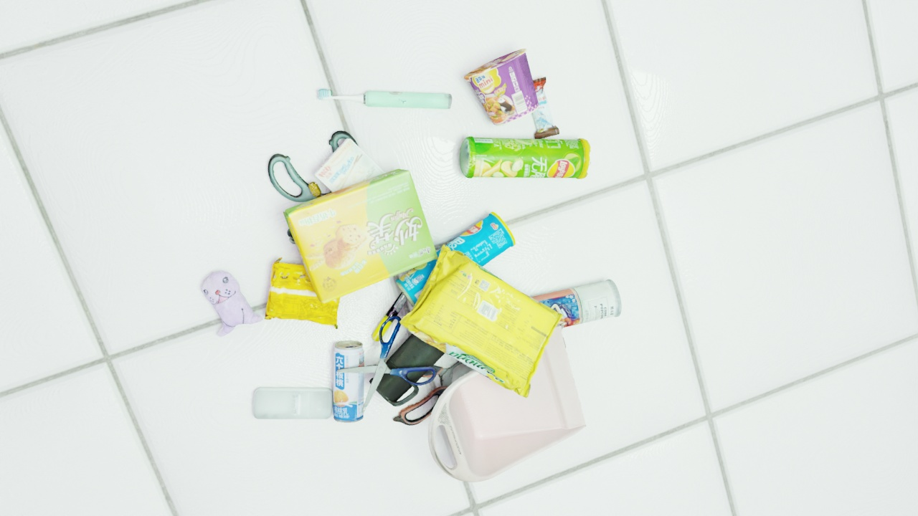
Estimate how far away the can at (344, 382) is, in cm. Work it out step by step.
Opposite edges: (348, 340), (348, 422)
Actual size parallel to the image plane: about 14.2 cm
Size in the image = 422 - 340 = 82 px
Focal length: about 660 px
Depth = focal length * actual size / size in the image = 660 * 14.2 / 82 = 114.3 cm
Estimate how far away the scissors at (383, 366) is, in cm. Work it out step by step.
Opposite edges: (362, 413), (429, 366)
Actual size parallel to the image plane: about 13.8 cm
Size in the image = sqrt((429 - 362)^2 + (413 - 366)^2) = 82 px
Depth = focal length * actual size / size in the image = 660 * 13.8 / 82 = 111.1 cm
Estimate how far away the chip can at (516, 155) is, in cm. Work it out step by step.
Opposite edges: (458, 156), (589, 158)
Actual size parallel to the image plane: about 22.5 cm
Size in the image = sqrt((589 - 458)^2 + (158 - 156)^2) = 131 px
Depth = focal length * actual size / size in the image = 660 * 22.5 / 131 = 113.4 cm
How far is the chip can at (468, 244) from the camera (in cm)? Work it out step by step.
Opposite edges: (404, 295), (507, 226)
Actual size parallel to the image plane: about 21.6 cm
Size in the image = sqrt((507 - 404)^2 + (295 - 226)^2) = 124 px
Depth = focal length * actual size / size in the image = 660 * 21.6 / 124 = 115.0 cm
